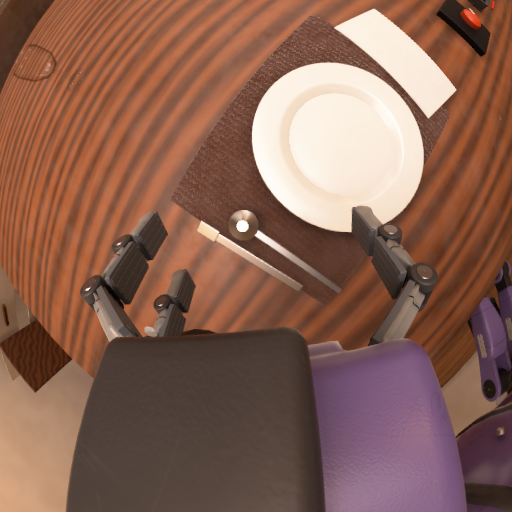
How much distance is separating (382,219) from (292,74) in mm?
246

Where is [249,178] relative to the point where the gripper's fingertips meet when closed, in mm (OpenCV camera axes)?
(-13, -97, 153)

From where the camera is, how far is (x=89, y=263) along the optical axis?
0.39 metres

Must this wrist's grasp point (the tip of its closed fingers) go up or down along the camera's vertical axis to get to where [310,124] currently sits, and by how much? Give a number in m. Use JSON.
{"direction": "up", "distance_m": 0.171}

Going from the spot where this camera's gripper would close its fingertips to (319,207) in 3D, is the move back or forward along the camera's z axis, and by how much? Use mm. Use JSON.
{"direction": "forward", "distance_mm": 137}

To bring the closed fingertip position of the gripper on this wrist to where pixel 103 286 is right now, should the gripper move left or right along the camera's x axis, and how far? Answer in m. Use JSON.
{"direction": "left", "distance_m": 0.076}

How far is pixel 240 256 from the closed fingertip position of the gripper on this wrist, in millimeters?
190

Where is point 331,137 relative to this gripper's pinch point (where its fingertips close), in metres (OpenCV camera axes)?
(0.103, -0.153, 0.119)

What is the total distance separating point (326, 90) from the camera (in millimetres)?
250

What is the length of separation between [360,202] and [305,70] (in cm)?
21.1

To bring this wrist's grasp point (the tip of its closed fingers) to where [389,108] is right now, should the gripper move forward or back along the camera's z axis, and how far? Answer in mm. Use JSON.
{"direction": "forward", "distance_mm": 84}

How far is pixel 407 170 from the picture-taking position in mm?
258

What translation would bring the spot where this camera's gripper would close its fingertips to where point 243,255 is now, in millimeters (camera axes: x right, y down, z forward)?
(-22, 14, 181)

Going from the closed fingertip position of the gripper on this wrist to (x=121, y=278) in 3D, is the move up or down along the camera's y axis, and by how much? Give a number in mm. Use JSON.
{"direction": "down", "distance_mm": 26}

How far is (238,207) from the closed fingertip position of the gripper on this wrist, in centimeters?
17.7

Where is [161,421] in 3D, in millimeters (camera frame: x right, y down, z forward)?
(-10, 18, 18)

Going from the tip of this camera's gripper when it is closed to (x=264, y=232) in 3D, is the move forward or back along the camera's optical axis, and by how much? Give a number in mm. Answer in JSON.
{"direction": "forward", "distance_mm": 171}

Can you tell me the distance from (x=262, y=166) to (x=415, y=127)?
0.812 ft

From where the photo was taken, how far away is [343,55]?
0.23 metres

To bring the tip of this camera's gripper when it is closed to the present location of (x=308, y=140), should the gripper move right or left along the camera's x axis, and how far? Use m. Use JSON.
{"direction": "right", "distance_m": 0.070}
